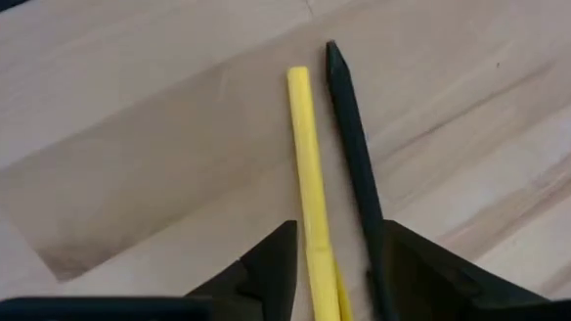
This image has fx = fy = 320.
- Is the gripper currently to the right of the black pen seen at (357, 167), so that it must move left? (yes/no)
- No
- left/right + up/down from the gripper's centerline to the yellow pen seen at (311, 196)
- The move is 0.9 cm left and 0.1 cm up.
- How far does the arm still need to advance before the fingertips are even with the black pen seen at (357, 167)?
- Something like 3.6 cm.
